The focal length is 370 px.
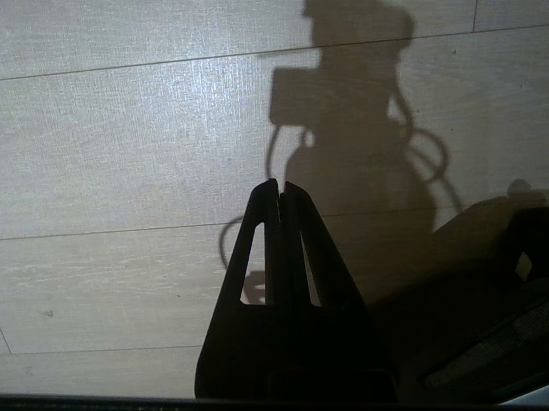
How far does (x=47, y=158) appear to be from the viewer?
1.404 ft

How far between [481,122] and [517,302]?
21.4 centimetres

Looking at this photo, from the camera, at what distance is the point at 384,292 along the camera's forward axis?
0.517 meters

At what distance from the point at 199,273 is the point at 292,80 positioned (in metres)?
0.271

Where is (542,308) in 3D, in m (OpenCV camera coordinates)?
(0.201, 0.078, 0.294)

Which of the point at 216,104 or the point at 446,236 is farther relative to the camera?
the point at 446,236

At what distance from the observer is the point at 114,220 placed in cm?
46.2

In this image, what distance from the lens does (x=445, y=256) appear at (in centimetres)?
49.9

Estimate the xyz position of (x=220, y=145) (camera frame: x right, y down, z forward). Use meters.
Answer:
(-0.064, -0.071, 0.431)

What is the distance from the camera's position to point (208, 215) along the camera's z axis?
1.521 ft

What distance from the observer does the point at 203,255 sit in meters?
0.485

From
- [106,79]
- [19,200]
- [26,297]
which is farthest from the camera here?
[26,297]

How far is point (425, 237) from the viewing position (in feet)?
1.600

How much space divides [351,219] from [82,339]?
1.414 ft

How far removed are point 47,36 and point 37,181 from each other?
170 mm

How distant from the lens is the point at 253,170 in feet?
1.458

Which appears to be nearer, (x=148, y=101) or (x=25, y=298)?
(x=148, y=101)

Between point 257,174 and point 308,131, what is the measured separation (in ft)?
0.255

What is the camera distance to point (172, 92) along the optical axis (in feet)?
1.333

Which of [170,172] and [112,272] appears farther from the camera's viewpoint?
[112,272]

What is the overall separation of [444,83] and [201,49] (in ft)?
0.869

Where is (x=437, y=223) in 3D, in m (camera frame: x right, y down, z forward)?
(0.202, 0.022, 0.481)

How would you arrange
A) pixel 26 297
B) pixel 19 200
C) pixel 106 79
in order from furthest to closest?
pixel 26 297
pixel 19 200
pixel 106 79
